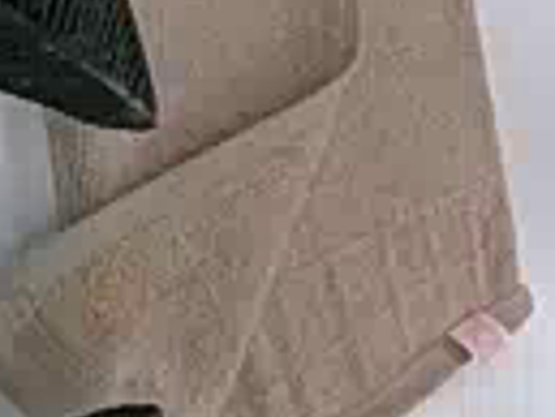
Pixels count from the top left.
What's the depth to the towel at column 255, row 247?
=> 29.8 cm.
What's the depth to the spot at pixel column 419, row 371?
=> 37.7 cm.
What's the depth to the spot at pixel column 303, row 294?
=> 34.0 cm.
